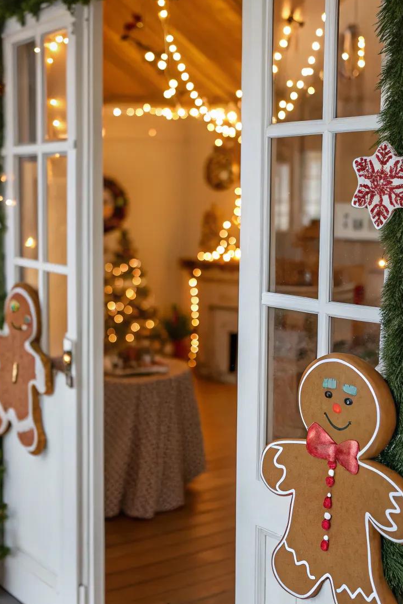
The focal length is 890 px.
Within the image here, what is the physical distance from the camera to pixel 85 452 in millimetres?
3482

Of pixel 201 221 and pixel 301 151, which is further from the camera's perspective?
pixel 201 221

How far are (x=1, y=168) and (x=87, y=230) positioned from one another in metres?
0.79

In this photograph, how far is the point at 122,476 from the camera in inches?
192

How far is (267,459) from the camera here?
7.97ft

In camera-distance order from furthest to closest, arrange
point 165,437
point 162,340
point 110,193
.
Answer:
point 110,193 → point 162,340 → point 165,437

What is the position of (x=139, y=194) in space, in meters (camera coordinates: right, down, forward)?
(-0.62, -1.07, 8.83)

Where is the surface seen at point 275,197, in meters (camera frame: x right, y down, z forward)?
(0.21, -0.30, 2.57)

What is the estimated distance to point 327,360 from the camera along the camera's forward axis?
2.24 metres

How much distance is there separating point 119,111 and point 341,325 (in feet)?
21.0

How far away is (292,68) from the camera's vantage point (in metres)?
2.47

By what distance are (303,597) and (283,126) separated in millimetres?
1289

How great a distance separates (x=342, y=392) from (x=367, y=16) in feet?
3.09

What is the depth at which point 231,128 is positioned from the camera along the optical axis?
7000 mm

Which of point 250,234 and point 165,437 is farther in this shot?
point 165,437

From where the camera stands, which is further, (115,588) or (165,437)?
(165,437)

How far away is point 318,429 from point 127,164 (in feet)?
22.2

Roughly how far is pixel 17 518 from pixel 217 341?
4.67 meters

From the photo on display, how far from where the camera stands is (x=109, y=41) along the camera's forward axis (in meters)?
6.19

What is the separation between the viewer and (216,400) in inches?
303

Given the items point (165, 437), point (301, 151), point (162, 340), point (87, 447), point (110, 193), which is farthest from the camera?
point (110, 193)

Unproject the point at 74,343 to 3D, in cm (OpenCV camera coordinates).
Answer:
(-49, 16, 344)

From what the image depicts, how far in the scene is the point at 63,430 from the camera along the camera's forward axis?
3549 millimetres
